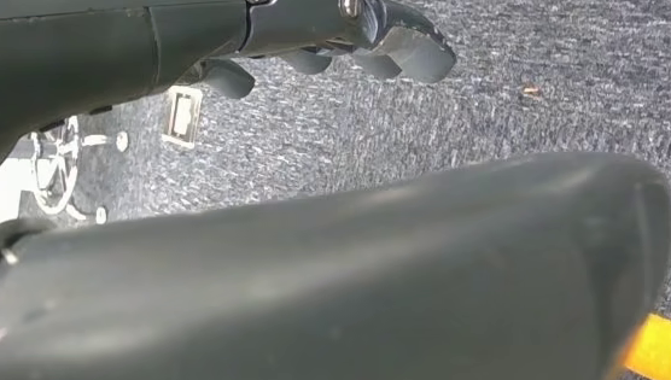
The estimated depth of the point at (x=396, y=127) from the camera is sixty-seven centimetres.
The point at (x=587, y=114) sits fifty-two centimetres from the camera.
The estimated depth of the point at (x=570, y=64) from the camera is fifty-three centimetres.
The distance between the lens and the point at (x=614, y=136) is fifty-one centimetres.
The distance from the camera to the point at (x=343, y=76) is seventy-three centimetres.
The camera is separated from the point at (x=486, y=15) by fifty-nine centimetres.
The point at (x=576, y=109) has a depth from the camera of fifty-three centimetres.
